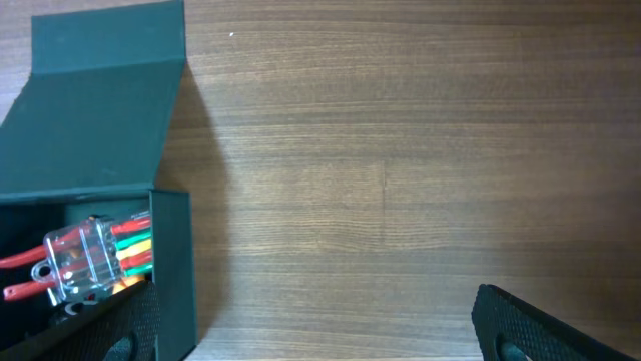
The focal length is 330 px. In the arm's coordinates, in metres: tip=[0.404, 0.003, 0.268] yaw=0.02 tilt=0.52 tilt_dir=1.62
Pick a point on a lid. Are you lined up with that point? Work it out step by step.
Lid: at (83, 129)
Going straight down, the gripper lands at: (323, 232)
Error right in the picture ≈ -0.262 m
Error up in the picture ≈ 0.111 m
Picture right, in the arm's axes = (cos(yaw), sin(yaw)) = (cos(0.02), sin(0.02)) = (1.000, 0.020)
Picture up, in the arm's axes = (-sin(yaw), cos(yaw)) = (-0.020, 1.000)
Move = error right × picture right + error up × picture up = -0.262 × (1.000, 0.020) + 0.111 × (-0.020, 1.000) = (-0.264, 0.106) m
New position = tip + move = (0.404, 0.003) + (-0.264, 0.106) = (0.140, 0.109) m
Distance to move = √((-0.264)² + 0.106²) = 0.284 m
Lined up (within 0.02 m)? 0.284 ≥ 0.02, so no
